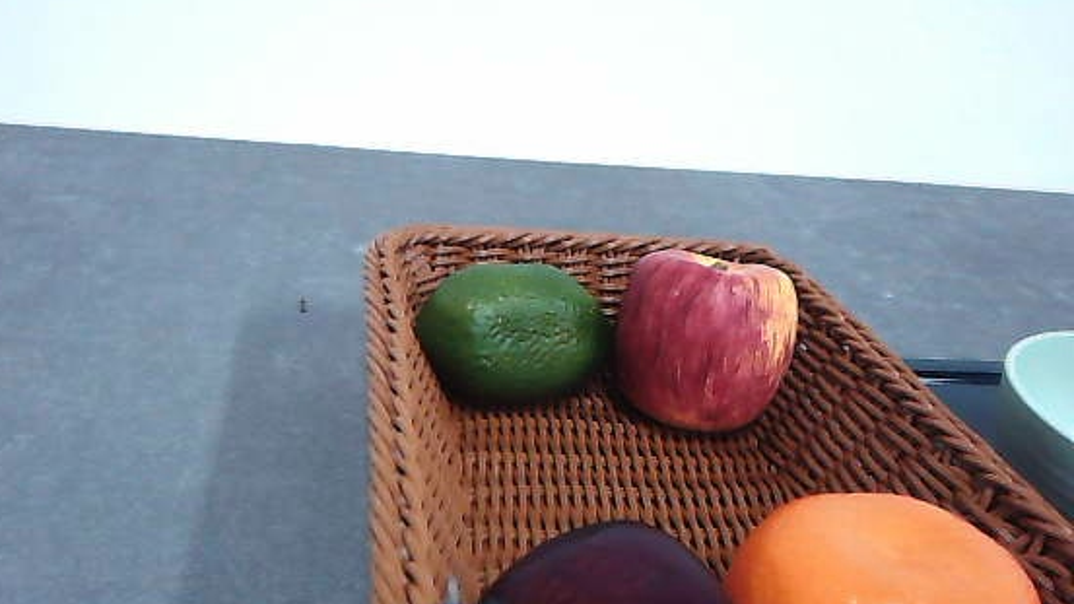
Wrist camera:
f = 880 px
Q: How far away does the wicker basket seen at <472, 486> sit from the point where this was shot?
A: 32.8 cm
Q: Ignore everything else; how wide is the red-yellow apple seen at <705, 323>?
A: 6.6 cm
Q: What's the distance from my viewpoint to the bowl seen at <1032, 457>?
A: 32.0 cm
